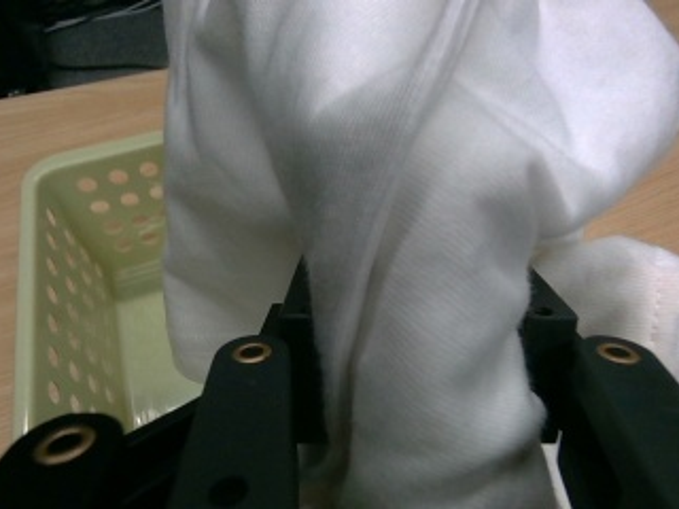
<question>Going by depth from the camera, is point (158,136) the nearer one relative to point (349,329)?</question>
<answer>no</answer>
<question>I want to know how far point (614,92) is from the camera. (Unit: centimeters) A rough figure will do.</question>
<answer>8 centimeters</answer>
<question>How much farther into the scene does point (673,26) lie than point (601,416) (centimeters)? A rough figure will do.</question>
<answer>42 centimeters</answer>
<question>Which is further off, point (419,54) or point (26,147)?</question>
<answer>point (26,147)</answer>
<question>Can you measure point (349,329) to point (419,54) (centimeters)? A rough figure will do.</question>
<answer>4 centimeters</answer>
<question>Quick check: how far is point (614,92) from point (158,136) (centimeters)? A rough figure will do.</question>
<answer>21 centimeters</answer>
